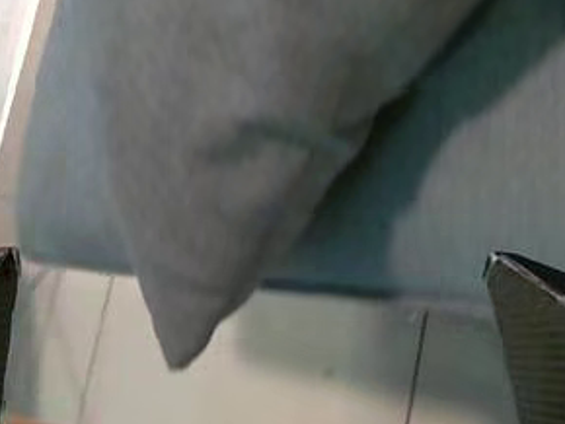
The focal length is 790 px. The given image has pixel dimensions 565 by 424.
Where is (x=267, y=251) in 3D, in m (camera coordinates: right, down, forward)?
(-0.006, 0.015, 0.310)

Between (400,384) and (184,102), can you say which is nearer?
(184,102)

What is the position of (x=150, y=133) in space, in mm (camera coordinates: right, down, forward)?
(-49, -29, 288)

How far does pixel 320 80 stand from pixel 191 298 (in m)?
0.105

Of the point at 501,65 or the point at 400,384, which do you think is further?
the point at 400,384

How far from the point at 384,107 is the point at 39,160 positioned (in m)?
0.333

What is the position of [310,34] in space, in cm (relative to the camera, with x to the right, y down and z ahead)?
(0.9, -5.7, 25.1)

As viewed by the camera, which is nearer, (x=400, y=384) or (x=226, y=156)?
(x=226, y=156)

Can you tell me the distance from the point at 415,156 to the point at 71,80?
31.6 centimetres

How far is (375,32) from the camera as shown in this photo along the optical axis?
0.850 feet

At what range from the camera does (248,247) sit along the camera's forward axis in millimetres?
301

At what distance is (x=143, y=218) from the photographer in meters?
0.300

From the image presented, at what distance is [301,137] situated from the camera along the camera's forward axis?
0.279 metres

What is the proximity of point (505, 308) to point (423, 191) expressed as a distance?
0.694 feet

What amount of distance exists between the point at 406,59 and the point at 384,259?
0.099 meters

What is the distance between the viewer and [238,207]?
0.289 metres

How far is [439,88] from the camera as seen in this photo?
1.039 ft

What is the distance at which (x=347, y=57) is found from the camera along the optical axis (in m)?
0.260

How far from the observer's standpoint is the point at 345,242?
0.367m

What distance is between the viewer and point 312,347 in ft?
2.777
